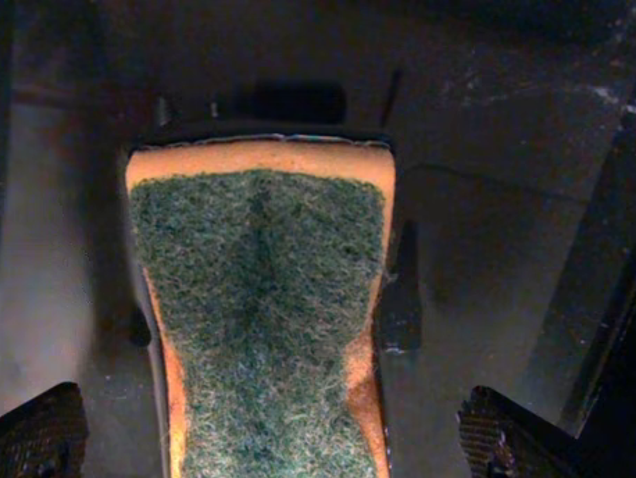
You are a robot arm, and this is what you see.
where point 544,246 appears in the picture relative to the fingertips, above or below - above
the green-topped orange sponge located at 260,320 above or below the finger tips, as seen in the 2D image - above
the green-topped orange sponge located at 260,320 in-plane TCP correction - 0.002m left, then 0.019m up
